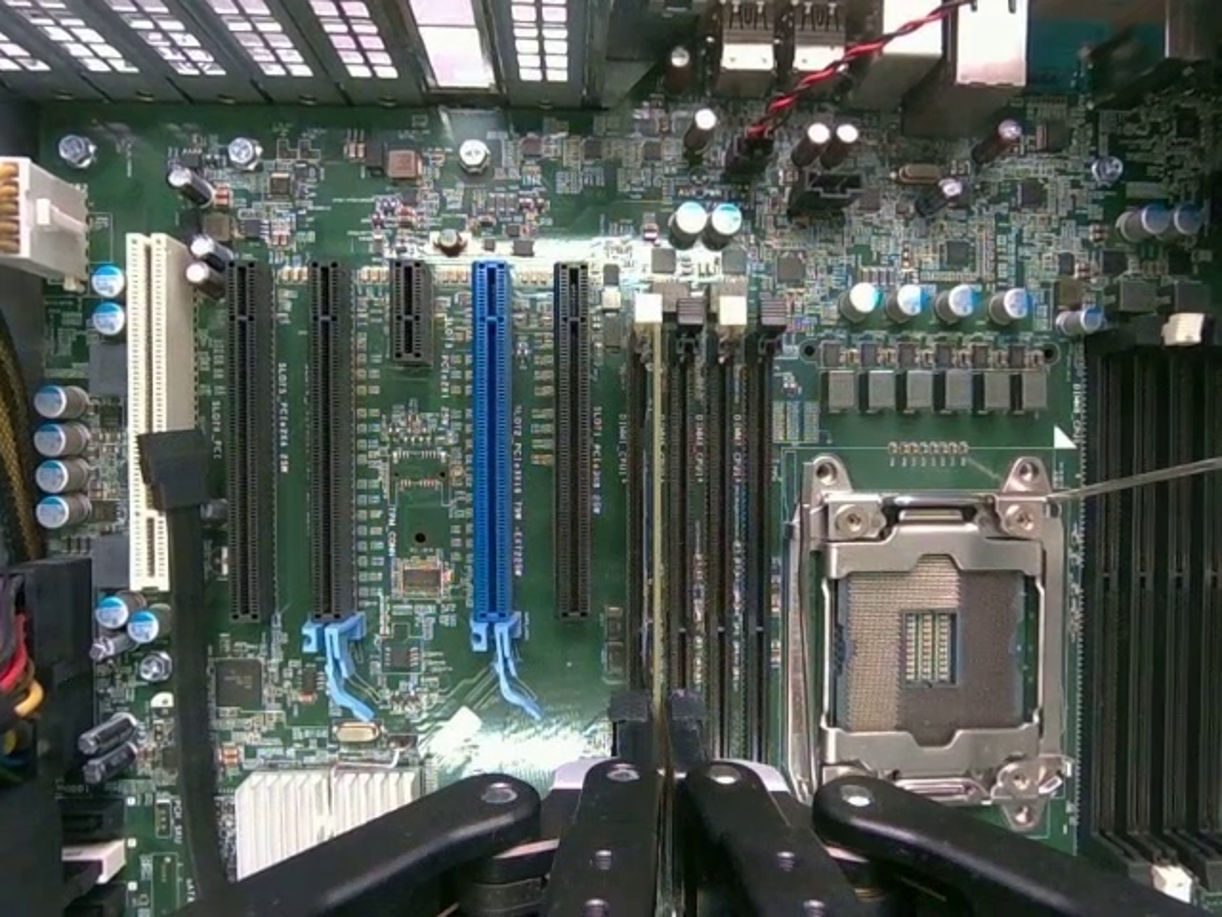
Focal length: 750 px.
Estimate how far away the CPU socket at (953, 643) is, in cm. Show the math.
True size ≈ 7.7 cm
Edges: (787, 640), (1064, 645)
Size in pixels = √((1064 - 787)² + (645 - 640)²) = 277 px
Depth = focal length × true size / size in pixels = 750 × 7.7 / 277 = 20.8 cm
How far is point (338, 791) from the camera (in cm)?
19.0
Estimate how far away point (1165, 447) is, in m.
0.203
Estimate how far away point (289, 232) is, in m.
0.193
